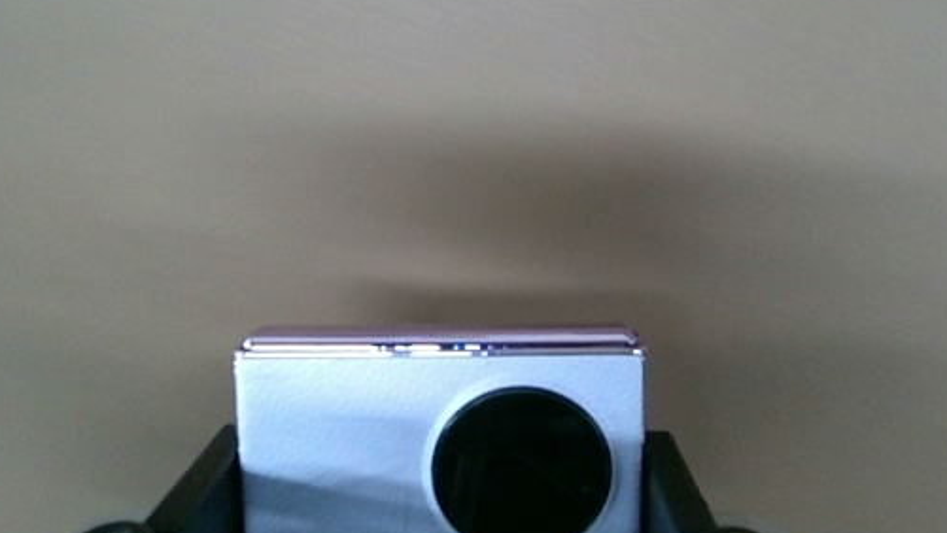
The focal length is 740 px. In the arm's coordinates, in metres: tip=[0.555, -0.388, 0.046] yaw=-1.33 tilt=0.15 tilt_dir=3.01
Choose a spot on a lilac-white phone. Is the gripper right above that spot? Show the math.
Lilac-white phone: pixel (441, 452)
Going straight down, the gripper lands at: (447, 453)
Gap right in the picture ~ 0.003 m
Gap up in the picture ~ 0.021 m
Picture right, in the arm's axes = (cos(yaw), sin(yaw)) = (cos(-1.33), sin(-1.33)) = (0.238, -0.971)
Picture up, in the arm's axes = (-sin(yaw), cos(yaw)) = (0.971, 0.238)
Move = gap right * picture right + gap up * picture up = 0.003 * (0.238, -0.971) + 0.021 * (0.971, 0.238) = (0.021, 0.002) m
New position = tip + move = (0.555, -0.388) + (0.021, 0.002) = (0.576, -0.386) m
Length of the move = sqrt(0.021**2 + 0.002**2) = 0.021 m
Lined up (within 0.02 m)? 0.021 >= 0.02, so no
